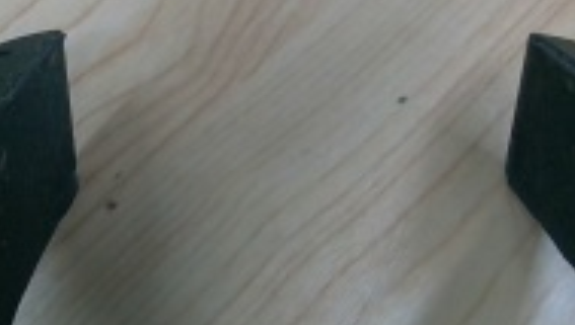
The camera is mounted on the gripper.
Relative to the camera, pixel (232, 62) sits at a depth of 0.109 meters.
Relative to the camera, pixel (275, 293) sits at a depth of 0.097 meters.
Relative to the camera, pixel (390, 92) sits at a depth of 0.109 meters.
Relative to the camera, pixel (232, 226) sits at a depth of 0.099 meters.
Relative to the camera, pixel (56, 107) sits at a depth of 0.083 meters.
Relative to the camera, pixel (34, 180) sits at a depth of 0.077 meters.
